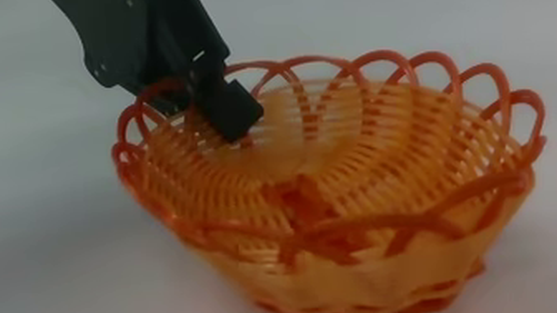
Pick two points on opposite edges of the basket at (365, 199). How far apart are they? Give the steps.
Actual size: about 13.0 cm
Edges: (136, 197), (534, 183)
Apparent size = sqrt((534 - 136)^2 + (197 - 183)^2) = 398 px
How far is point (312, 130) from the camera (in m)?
0.403
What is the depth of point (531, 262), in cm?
35.5
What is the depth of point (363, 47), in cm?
57.2
